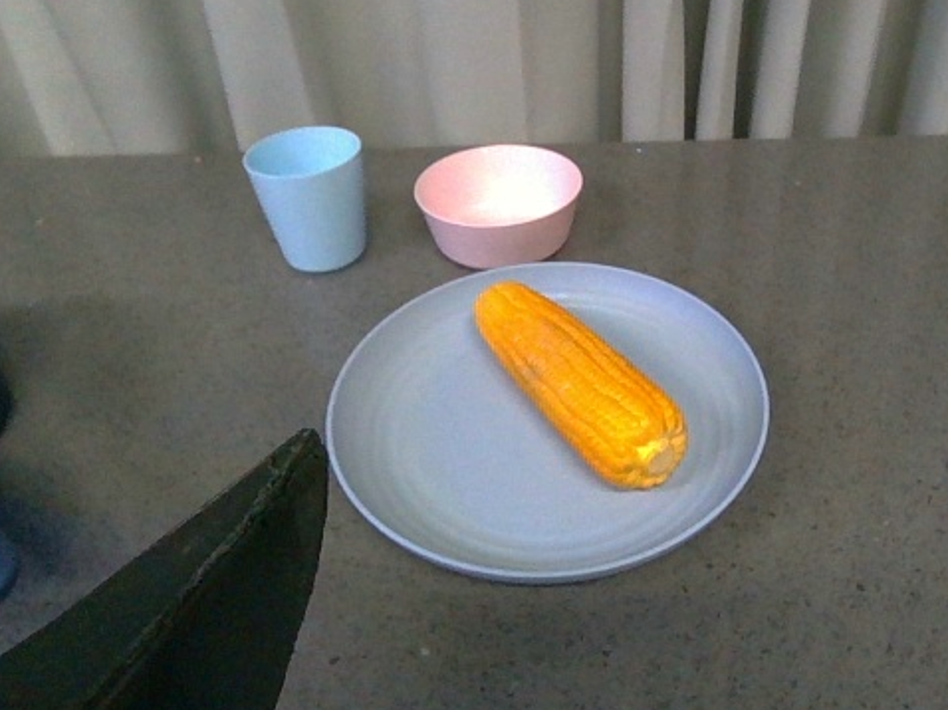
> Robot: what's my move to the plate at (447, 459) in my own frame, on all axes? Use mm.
left 79, down 213 and forward 222
